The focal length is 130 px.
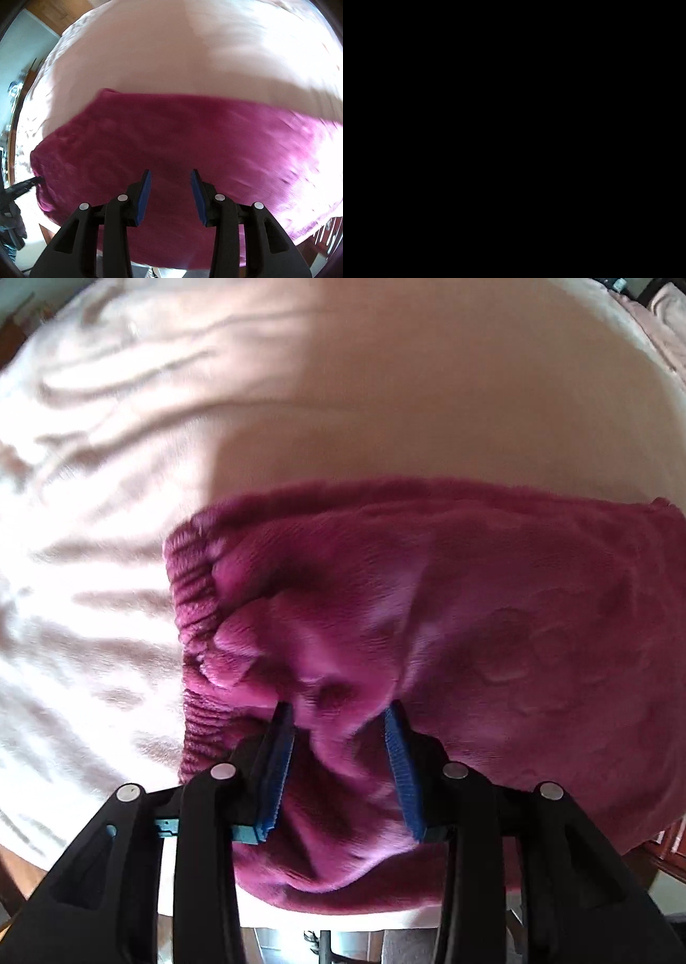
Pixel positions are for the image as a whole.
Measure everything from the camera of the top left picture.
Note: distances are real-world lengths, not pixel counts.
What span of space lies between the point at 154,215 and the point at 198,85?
180mm

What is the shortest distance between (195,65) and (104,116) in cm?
16.3

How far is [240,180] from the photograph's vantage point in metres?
0.130

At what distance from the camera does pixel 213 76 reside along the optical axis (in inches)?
6.29

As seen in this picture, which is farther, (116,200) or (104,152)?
(104,152)

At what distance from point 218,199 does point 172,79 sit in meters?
0.162

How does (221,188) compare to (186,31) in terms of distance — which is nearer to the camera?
(221,188)

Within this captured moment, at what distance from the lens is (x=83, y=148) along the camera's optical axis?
0.653 feet

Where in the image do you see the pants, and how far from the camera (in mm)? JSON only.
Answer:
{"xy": [193, 133], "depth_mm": 150}

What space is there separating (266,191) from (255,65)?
0.180 meters

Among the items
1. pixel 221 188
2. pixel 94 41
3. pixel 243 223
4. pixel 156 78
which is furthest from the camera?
pixel 94 41

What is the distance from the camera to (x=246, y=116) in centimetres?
14.0

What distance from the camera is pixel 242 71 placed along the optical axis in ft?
0.494

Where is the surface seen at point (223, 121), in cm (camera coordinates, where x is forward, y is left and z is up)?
(14.4, -6.3, 2.2)

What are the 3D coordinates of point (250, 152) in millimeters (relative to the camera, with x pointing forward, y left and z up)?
(133, -93, -13)

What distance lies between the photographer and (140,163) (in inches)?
6.47

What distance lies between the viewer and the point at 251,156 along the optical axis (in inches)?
5.19

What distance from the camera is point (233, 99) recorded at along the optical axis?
14.7 cm
